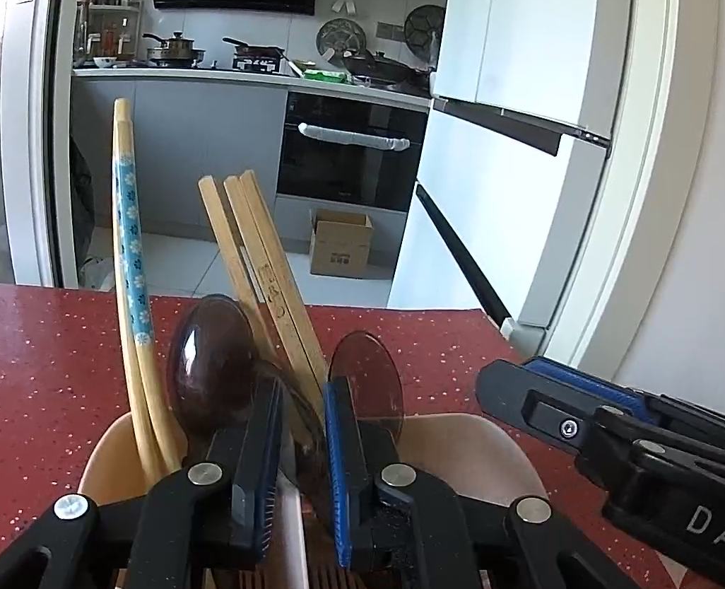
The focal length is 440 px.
Where along the depth axis is the spot at pixel (203, 558), counting from the camera?
[A] 112 mm
[B] 62 mm
Answer: [B] 62 mm
Tell me which of the spot at pixel (341, 449) and the spot at pixel (471, 322) is more distant from the lens.
[A] the spot at pixel (341, 449)
[B] the spot at pixel (471, 322)
Answer: [B] the spot at pixel (471, 322)
depth of the spot at pixel (302, 70)
[A] 1857 mm
[B] 3053 mm
Answer: [A] 1857 mm
depth check: the spot at pixel (411, 213) beyond the spot at pixel (449, 436)?
[A] Yes
[B] No
Answer: [A] Yes
What's the distance from my viewpoint to the spot at pixel (396, 472)?
[A] 80 mm
[B] 169 mm
Answer: [A] 80 mm
Give the 3D distance separating the spot at pixel (203, 558) and the spot at pixel (471, 322).
[A] 1620 mm
[B] 2953 mm
[C] 889 mm
[D] 488 mm
Answer: [D] 488 mm
Not the pixel distance, the real one: how far is the spot at pixel (396, 472) from the spot at pixel (449, 436)?
[A] 64 mm
[B] 42 mm
[C] 27 mm
[D] 99 mm
Answer: [D] 99 mm
